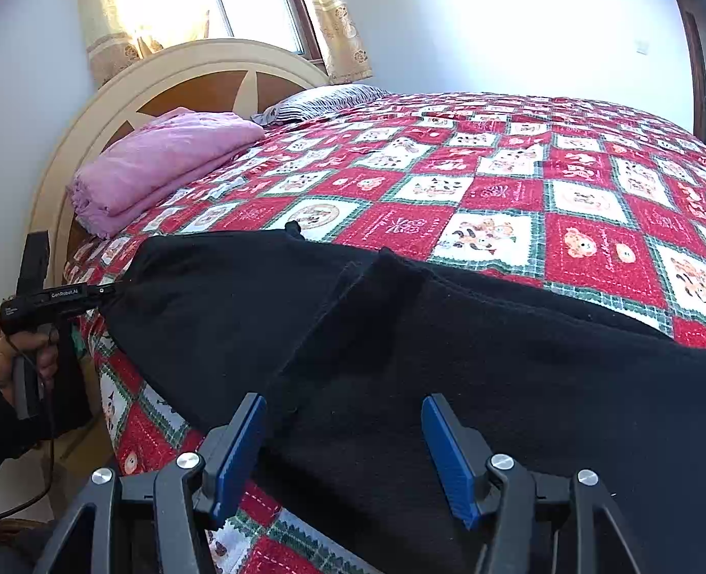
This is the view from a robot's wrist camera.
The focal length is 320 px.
Question: So how far is the striped pillow at x=319, y=99 from the folded pink blanket at x=160, y=163?
Answer: about 80.7 cm

Question: Is the spot at x=455, y=284 more remote from the camera than the spot at x=405, y=469? (yes/no)
Answer: yes

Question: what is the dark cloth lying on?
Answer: the dark cloth is lying on the bed, over the red patchwork cover.

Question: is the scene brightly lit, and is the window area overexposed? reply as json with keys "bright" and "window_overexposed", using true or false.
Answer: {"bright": true, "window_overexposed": true}

Question: Which sits in front relative to the camera, the striped pillow at x=319, y=99 or the folded pink blanket at x=160, y=163?
Answer: the folded pink blanket

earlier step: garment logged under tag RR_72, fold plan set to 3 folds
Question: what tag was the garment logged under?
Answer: tag RR_72

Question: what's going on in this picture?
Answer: a gripper is held over a piece of black fabric on a bed with a red patchwork cover, while a hand on the left holds another gripper at the fabric's far end.

